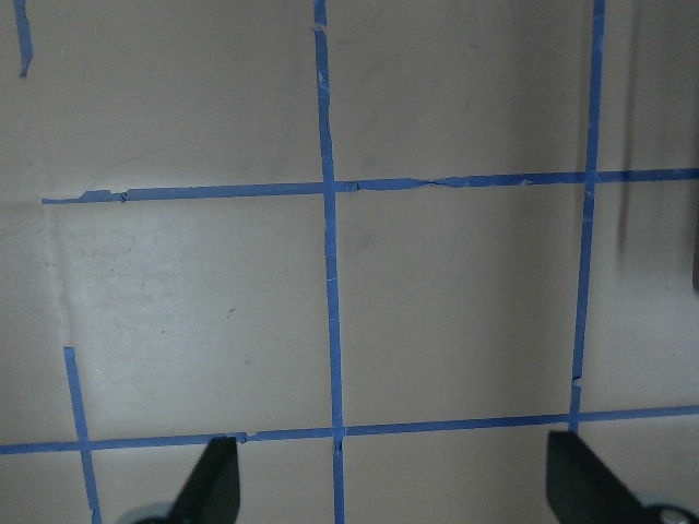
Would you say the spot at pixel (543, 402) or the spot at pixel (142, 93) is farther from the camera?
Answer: the spot at pixel (543, 402)
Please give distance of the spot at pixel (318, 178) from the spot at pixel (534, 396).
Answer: 30.1cm
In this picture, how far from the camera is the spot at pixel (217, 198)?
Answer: 44.9cm
